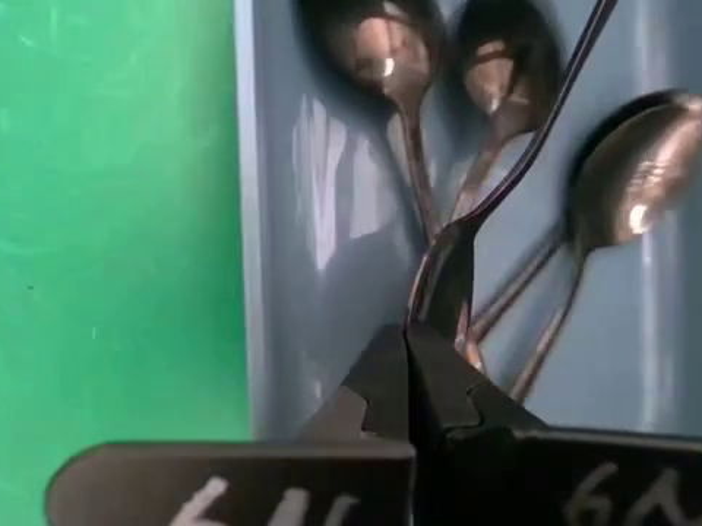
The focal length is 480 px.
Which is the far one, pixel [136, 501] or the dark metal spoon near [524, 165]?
dark metal spoon near [524, 165]
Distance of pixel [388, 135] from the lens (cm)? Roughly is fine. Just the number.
16
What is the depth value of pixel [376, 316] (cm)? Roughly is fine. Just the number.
16
